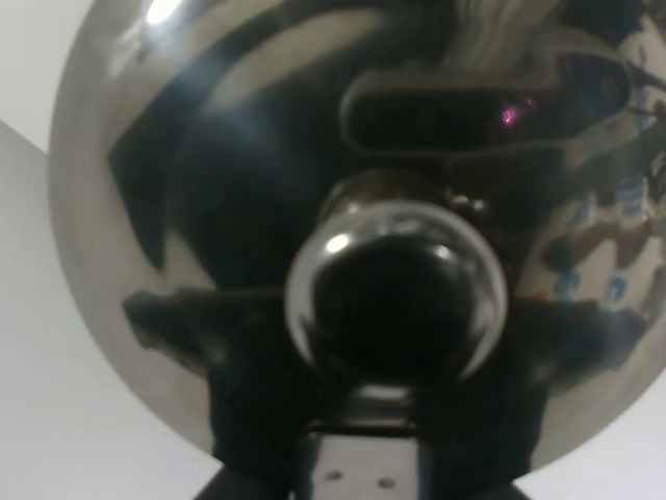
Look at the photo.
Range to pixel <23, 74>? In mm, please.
Somewhere near 295 millimetres.
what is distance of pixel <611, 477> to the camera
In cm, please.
Depth: 39.7 centimetres.
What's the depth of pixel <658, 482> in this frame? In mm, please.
About 393 millimetres from the camera.
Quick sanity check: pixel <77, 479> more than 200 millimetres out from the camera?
Yes
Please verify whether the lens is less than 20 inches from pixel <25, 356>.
Yes
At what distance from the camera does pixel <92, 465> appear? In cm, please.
It's about 36.0 centimetres away.
